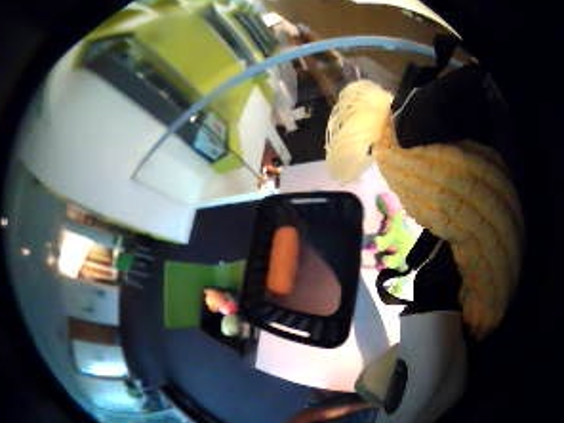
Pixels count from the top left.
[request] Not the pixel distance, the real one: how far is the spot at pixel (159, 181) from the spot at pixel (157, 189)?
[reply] 11 cm
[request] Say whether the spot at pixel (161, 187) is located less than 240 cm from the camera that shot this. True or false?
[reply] true
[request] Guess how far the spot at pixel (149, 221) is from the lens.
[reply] 131 cm
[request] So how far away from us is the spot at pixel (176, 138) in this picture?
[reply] 160 cm
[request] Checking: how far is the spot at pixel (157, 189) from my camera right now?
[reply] 139 cm
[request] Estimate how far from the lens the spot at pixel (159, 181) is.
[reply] 141 cm
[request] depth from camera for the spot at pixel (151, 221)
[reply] 133 cm
